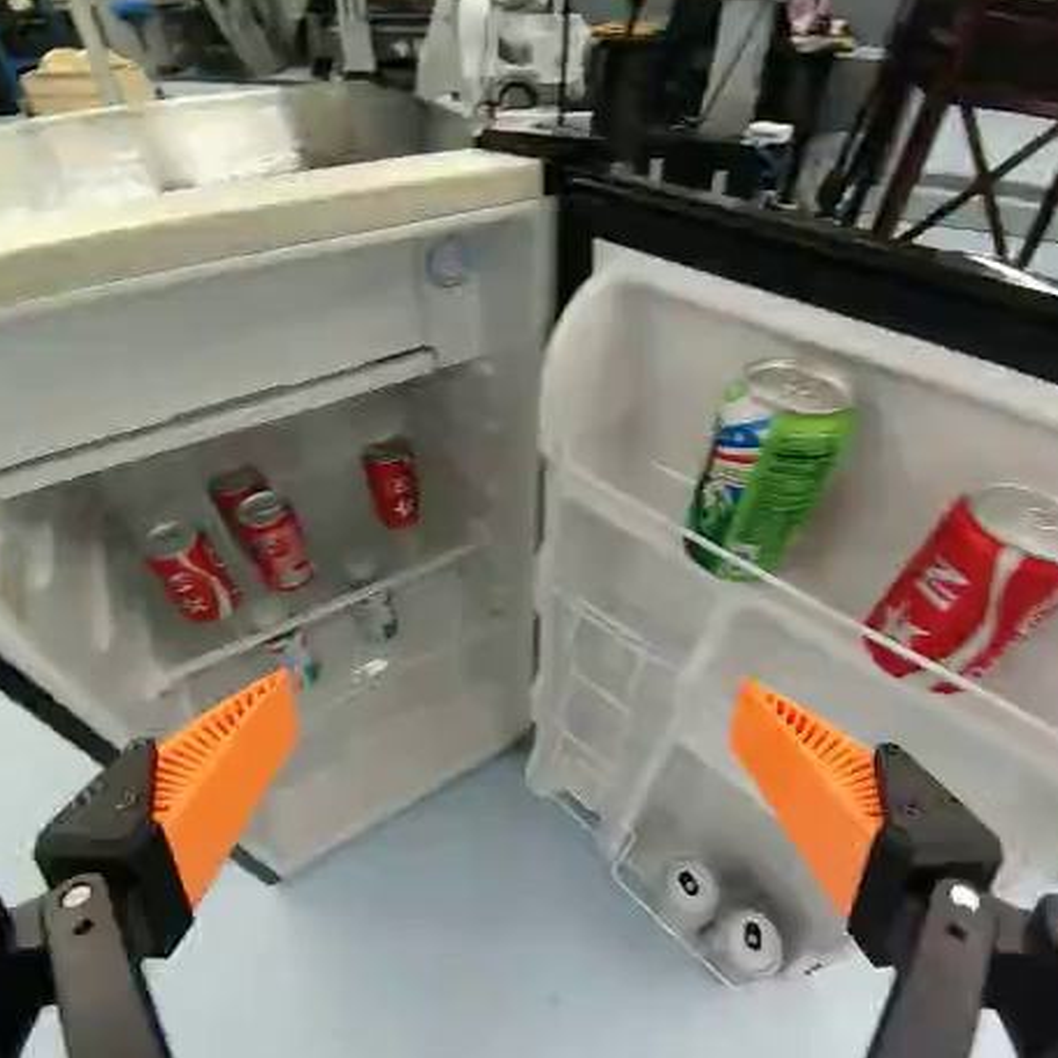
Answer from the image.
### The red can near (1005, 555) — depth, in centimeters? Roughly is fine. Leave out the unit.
23

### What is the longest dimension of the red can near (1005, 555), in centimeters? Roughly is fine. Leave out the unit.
9

